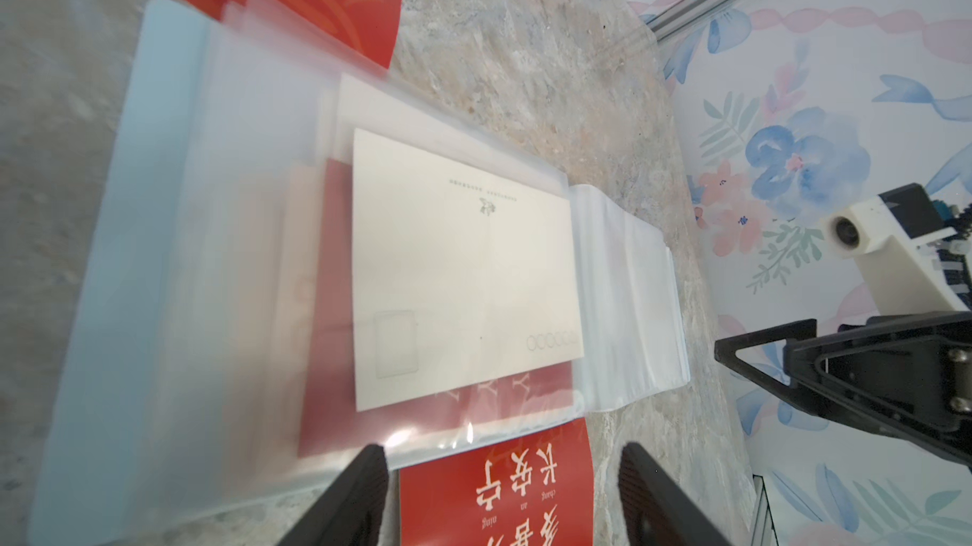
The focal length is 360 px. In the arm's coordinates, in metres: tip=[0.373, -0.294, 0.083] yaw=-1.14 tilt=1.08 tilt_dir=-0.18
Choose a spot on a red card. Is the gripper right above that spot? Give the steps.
Red card: at (499, 504)
Going straight down, the gripper lands at: (405, 439)
Error right in the picture ≈ 0.067 m
Error up in the picture ≈ -0.034 m
Picture right, in the arm's axes = (cos(yaw), sin(yaw)) = (cos(-1.14), sin(-1.14)) = (0.418, -0.909)
Picture up, in the arm's axes = (-sin(yaw), cos(yaw)) = (0.909, 0.418)
Move = error right × picture right + error up × picture up = 0.067 × (0.418, -0.909) + (-0.034) × (0.909, 0.418) = (-0.003, -0.075) m
Goal = tip + move = (0.373, -0.294) + (-0.003, -0.075) = (0.370, -0.369) m
Distance to move = √((-0.003)² + (-0.075)²) = 0.075 m
Lined up (within 0.02 m)? 0.075 ≥ 0.02, so no
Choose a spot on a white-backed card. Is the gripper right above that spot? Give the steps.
White-backed card: at (464, 264)
Going straight down, the gripper lands at: (405, 439)
Error right in the picture ≈ 0.022 m
Error up in the picture ≈ 0.065 m
Picture right, in the arm's axes = (cos(yaw), sin(yaw)) = (cos(-1.14), sin(-1.14)) = (0.418, -0.909)
Picture up, in the arm's axes = (-sin(yaw), cos(yaw)) = (0.909, 0.418)
Move = error right × picture right + error up × picture up = 0.022 × (0.418, -0.909) + 0.065 × (0.909, 0.418) = (0.068, 0.007) m
Goal = tip + move = (0.373, -0.294) + (0.068, 0.007) = (0.441, -0.287) m
Distance to move = √(0.068² + 0.007²) = 0.068 m
Lined up (within 0.02 m)? 0.068 ≥ 0.02, so no
